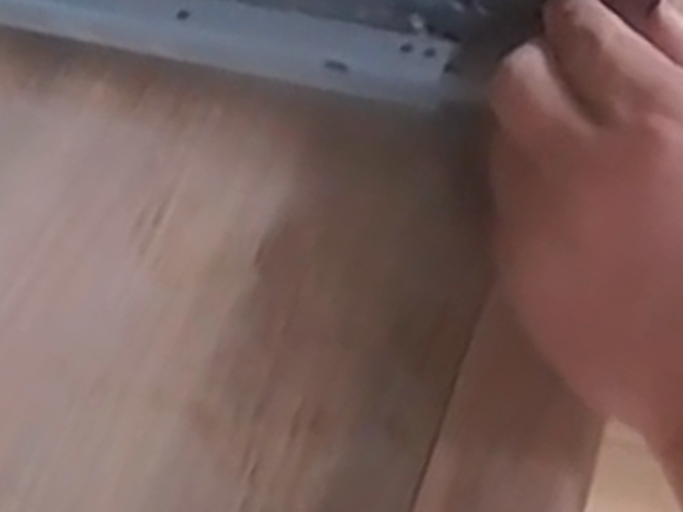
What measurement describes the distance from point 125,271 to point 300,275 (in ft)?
0.193

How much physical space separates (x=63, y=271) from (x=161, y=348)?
48 mm

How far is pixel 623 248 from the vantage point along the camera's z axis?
0.369 m

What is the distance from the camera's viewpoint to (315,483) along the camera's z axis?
1.310ft

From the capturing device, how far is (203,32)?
45.9 centimetres

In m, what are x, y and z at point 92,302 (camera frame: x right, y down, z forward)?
(-0.080, 0.015, 0.447)

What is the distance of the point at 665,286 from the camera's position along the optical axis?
14.59 inches

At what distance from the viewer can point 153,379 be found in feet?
1.398

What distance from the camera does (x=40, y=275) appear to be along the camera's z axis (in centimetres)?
45.6

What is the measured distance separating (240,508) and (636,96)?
0.163 meters

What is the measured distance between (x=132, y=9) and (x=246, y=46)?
0.045 meters

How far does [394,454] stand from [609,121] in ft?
0.383

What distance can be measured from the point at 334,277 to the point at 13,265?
108mm

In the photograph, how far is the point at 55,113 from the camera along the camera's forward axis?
49.4 centimetres

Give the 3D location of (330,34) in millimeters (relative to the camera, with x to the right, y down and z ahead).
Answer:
(-4, -73, 444)

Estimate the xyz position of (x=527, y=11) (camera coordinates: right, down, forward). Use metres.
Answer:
(0.061, -0.080, 0.440)

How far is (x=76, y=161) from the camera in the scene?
481 mm

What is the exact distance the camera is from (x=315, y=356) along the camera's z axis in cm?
42.4
